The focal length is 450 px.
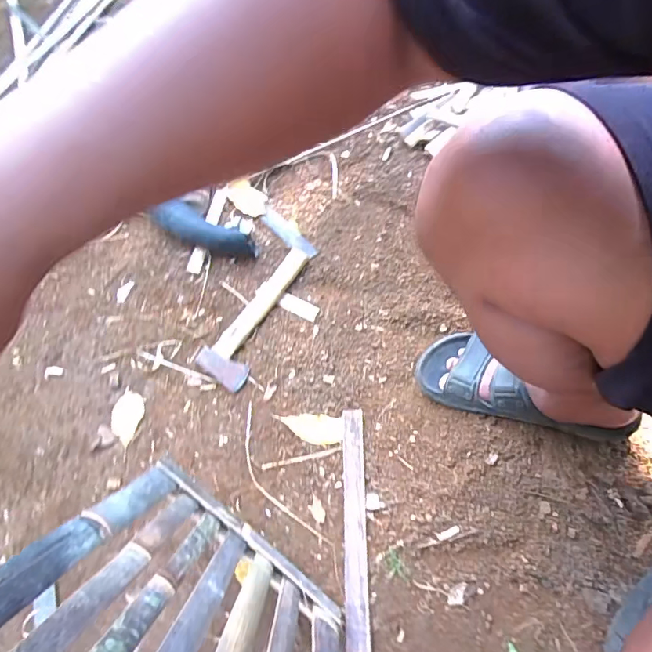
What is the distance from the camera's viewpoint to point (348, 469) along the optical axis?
64.6 centimetres

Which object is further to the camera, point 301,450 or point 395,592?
point 301,450

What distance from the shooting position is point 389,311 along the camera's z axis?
2.436 feet

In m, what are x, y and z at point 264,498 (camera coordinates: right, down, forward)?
(-0.088, 0.247, 0.640)

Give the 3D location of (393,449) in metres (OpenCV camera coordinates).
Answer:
(0.098, 0.181, 0.659)

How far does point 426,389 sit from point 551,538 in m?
0.245

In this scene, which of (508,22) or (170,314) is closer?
(508,22)

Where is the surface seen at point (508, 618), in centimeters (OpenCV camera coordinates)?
(22.4, 35.9, 55.0)

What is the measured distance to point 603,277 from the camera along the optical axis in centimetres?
27.1

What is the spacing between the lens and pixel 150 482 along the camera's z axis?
1.659 ft

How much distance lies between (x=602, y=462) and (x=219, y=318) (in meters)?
0.629

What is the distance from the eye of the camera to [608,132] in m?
0.255

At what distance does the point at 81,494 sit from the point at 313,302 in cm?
46.6

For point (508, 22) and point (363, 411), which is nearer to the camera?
point (508, 22)

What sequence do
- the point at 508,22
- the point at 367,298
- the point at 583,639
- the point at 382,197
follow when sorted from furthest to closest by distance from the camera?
1. the point at 382,197
2. the point at 367,298
3. the point at 583,639
4. the point at 508,22

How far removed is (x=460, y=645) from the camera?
0.541 m

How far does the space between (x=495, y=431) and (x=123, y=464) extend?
553 millimetres

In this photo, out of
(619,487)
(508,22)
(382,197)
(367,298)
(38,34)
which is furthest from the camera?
(38,34)

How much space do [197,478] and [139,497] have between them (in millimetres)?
204

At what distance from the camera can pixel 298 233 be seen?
85.8 centimetres

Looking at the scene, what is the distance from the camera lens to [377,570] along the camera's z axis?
584mm

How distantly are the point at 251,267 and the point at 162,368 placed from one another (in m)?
0.247

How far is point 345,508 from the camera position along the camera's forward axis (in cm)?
61.8
